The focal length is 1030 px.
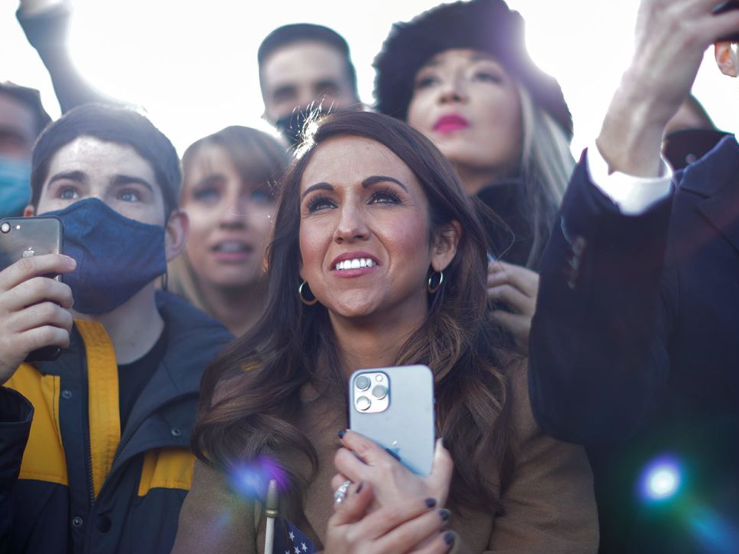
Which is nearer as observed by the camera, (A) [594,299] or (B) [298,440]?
(A) [594,299]

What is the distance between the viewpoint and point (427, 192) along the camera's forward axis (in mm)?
3410

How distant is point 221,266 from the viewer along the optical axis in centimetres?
510

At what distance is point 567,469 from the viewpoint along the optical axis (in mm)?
2958

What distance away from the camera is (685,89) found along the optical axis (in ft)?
7.07

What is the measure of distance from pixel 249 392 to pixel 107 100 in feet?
7.36

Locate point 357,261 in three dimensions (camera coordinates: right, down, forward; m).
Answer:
(-0.04, -0.05, 3.20)

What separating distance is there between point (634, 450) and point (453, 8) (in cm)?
288

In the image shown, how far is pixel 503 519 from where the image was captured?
2.90 metres

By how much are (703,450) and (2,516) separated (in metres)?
2.05

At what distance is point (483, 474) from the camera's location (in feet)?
9.56

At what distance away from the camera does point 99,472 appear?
3.55m

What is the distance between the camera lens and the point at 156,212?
4097 millimetres

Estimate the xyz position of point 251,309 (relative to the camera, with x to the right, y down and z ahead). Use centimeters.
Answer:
(-59, 16, 524)

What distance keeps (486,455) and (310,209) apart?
1002 mm

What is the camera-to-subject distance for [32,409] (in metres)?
3.25

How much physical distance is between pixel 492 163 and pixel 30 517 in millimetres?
2452

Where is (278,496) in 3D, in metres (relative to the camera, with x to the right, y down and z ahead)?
(-0.26, 0.62, 2.95)

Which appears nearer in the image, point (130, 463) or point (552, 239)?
point (552, 239)

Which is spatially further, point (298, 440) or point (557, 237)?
point (298, 440)

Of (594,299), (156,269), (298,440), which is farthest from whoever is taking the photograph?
(156,269)

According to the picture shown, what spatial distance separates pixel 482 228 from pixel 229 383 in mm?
985

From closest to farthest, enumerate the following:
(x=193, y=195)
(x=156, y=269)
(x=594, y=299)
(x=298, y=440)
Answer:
(x=594, y=299) → (x=298, y=440) → (x=156, y=269) → (x=193, y=195)
